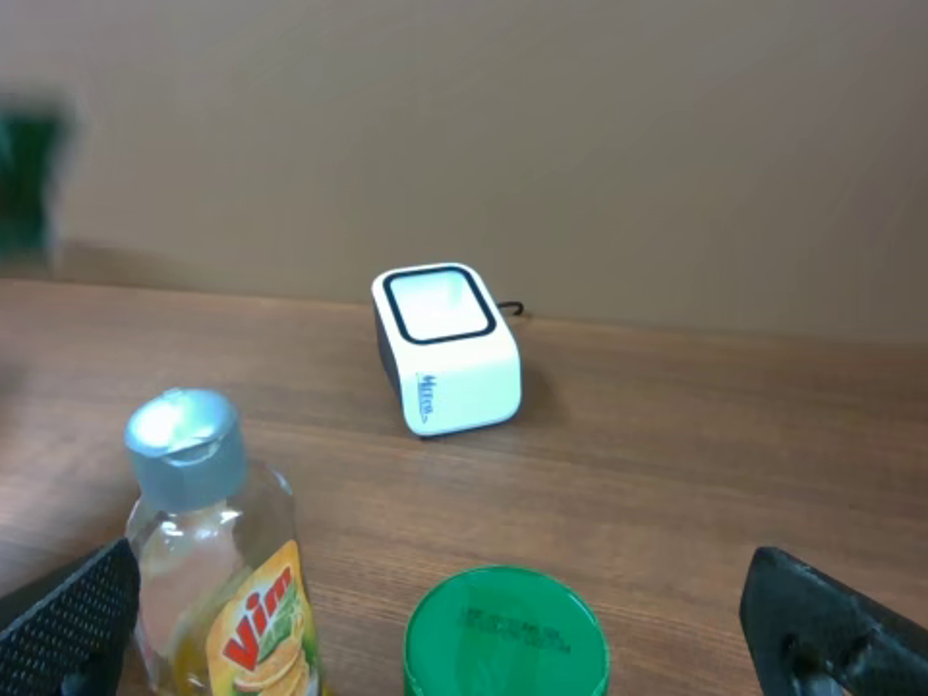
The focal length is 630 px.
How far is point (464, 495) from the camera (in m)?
0.395
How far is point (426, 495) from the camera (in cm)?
39.6
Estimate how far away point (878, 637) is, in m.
0.067
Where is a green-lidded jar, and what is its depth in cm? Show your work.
Pixel: (505, 638)
Edge pixels: (408, 631), (602, 631)
Size in pixels = 602 - 408 = 194 px
Physical size ≈ 6.3 cm
Distance from the camera = focal length × physical size / size in pixels = 630 × 6.3 / 194 = 20.5 cm
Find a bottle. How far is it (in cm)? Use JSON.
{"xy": [225, 638], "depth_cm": 19.2}
